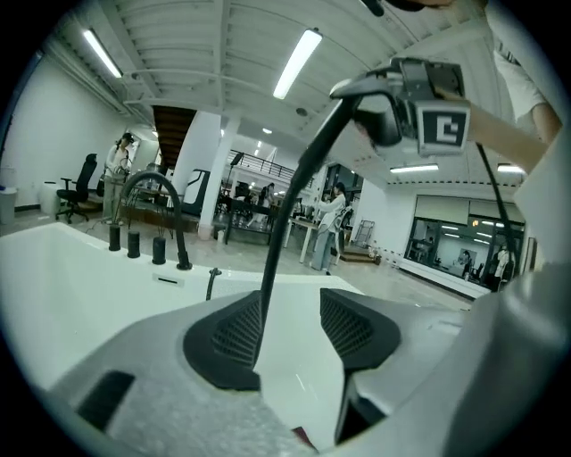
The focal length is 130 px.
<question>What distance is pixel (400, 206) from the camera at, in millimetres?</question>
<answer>3901 millimetres</answer>
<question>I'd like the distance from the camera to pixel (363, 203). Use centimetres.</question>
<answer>534.4 centimetres</answer>
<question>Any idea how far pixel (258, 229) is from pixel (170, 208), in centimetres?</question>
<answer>199.2 centimetres</answer>
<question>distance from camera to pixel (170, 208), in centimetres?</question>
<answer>233.1 centimetres</answer>
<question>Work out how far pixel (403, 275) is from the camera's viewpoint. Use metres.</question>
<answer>3.182 metres</answer>
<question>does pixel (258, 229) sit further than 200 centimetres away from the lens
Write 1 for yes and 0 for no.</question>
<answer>1</answer>
